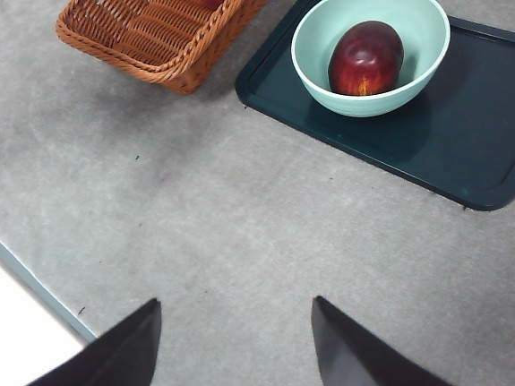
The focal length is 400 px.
what sideways move puts the gripper in line with the teal bowl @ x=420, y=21? Report lengths in mm. Answer: It's 150 mm to the right.
The teal bowl: how far above or below the gripper axis, as the wrist camera sees it? Report lengths in mm. Answer: You need 98 mm up.
Please say whether the wicker basket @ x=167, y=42 lies to the right of the robot's hand. Answer: No.
How far forward must the end effector still travel before its fingertips come level with the teal bowl? Report lengths in mm. Answer: Still 259 mm.
So is the dark tray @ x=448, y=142 left of the fingers, or right of them? Answer: Right!
What forward distance along the tool axis separates the fingertips from the wicker basket? Report lengths in mm. Answer: About 399 mm, forward only.
How far does the arm still need to advance before the fingertips are even with the dark tray? Report lengths in mm. Answer: It's 222 mm.
